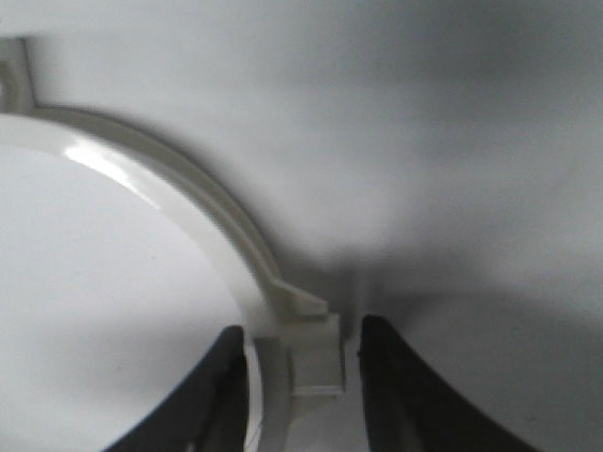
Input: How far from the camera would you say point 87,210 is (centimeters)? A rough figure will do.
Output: It's 13 centimeters away.
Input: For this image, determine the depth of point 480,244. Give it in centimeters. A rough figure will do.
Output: Approximately 12 centimeters.
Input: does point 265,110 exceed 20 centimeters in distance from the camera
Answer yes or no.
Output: no
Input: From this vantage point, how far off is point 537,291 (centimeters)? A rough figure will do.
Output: It's 12 centimeters away.
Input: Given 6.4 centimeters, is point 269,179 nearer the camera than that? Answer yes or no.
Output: no
